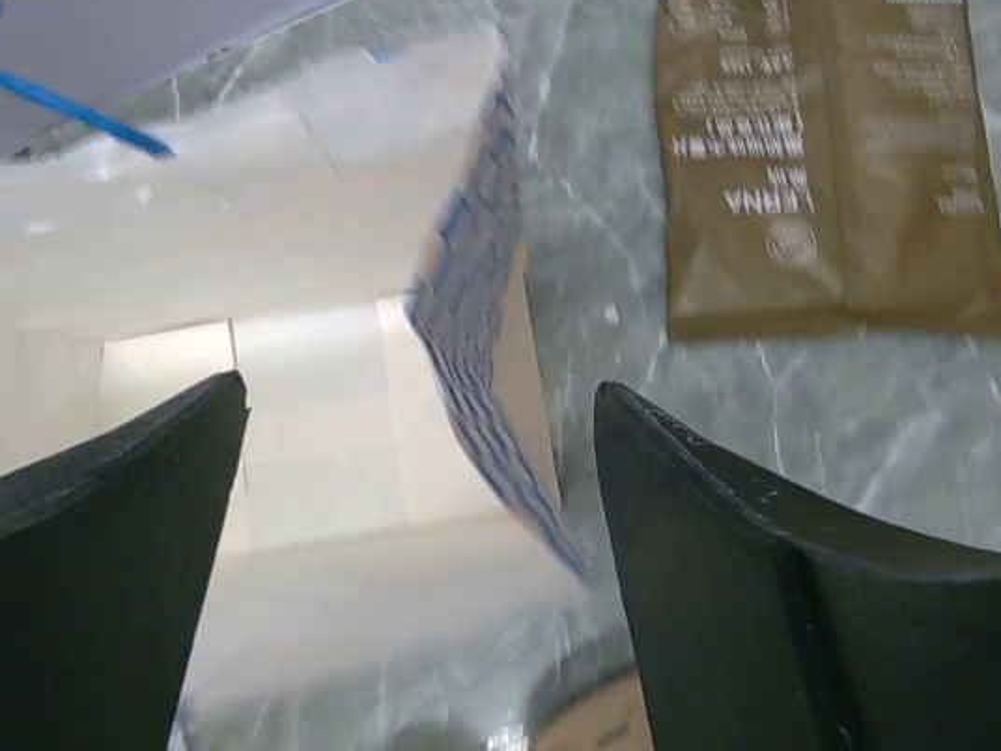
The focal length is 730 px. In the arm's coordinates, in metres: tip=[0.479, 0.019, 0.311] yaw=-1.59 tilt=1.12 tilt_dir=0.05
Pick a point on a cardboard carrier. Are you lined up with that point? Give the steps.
Cardboard carrier: pixel (325, 247)
Spot straight below the gripper: (504, 452)
Gap right in the picture ≈ -0.071 m
Gap up in the picture ≈ 0.083 m
Picture right, in the arm's axes = (cos(yaw), sin(yaw)) = (cos(-1.59), sin(-1.59)) = (-0.019, -1.000)
Picture up, in the arm's axes = (-sin(yaw), cos(yaw)) = (1.000, -0.019)
Move = gap right × picture right + gap up × picture up = -0.071 × (-0.019, -1.000) + 0.083 × (1.000, -0.019) = (0.084, 0.069) m
New position = tip + move = (0.479, 0.019) + (0.084, 0.069) = (0.563, 0.088) m
Length of the move = √(0.084² + 0.069²) = 0.109 m
Lined up (within 0.02 m)? 0.109 ≥ 0.02, so no
